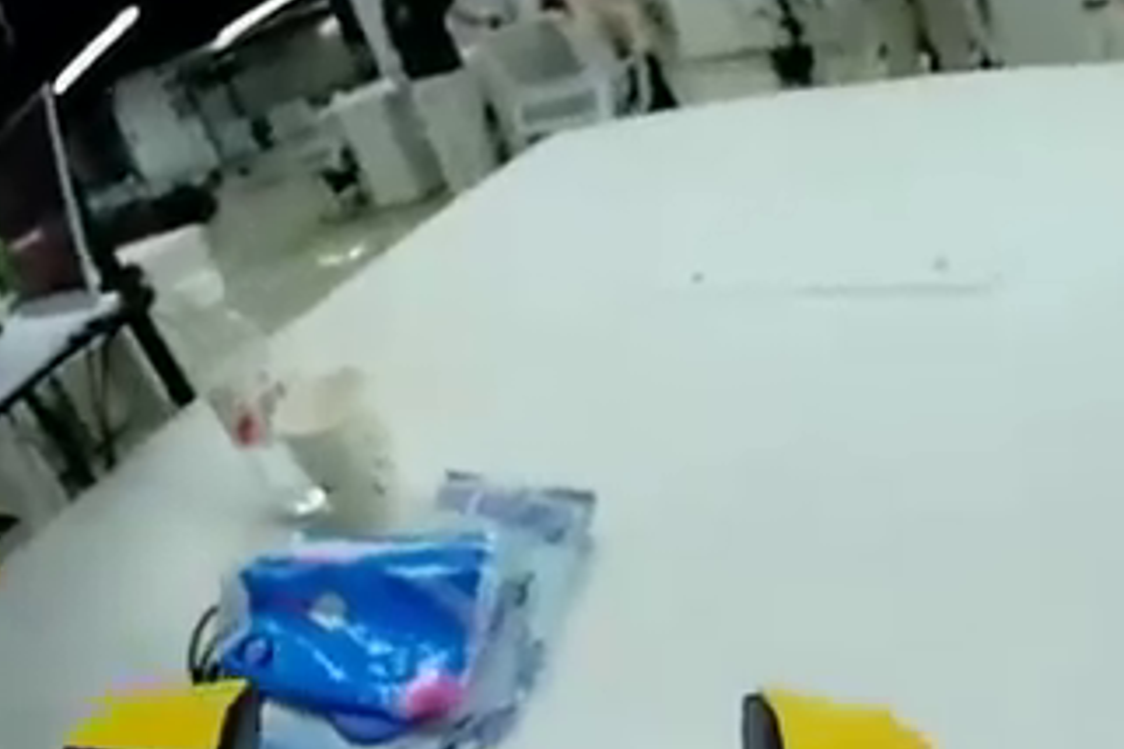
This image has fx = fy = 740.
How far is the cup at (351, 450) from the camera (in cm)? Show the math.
True span ≈ 5.7 cm
Edge pixels: (303, 471), (386, 435)
Span in pixels = √((386 - 303)² + (471 - 435)²) = 90 px
Depth = focal length × true span / span in pixels = 740 × 5.7 / 90 = 46.9 cm
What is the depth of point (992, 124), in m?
0.644
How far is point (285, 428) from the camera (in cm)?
44.3
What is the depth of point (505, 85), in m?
3.293
